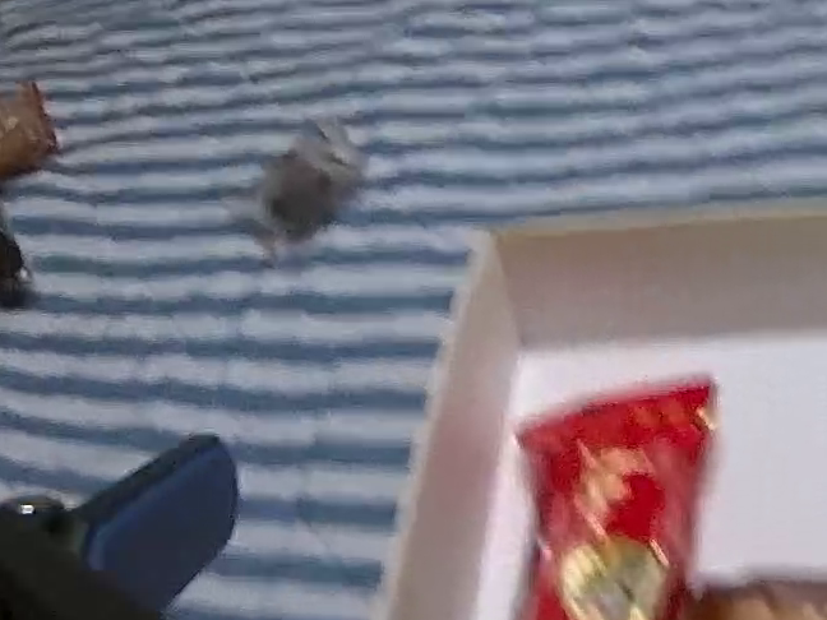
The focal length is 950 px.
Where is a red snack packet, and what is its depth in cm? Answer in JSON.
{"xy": [613, 462], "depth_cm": 25.2}
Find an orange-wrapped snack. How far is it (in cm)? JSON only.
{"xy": [4, 134], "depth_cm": 39.4}
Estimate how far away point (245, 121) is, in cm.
43.0
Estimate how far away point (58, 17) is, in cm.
55.0
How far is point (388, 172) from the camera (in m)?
0.39
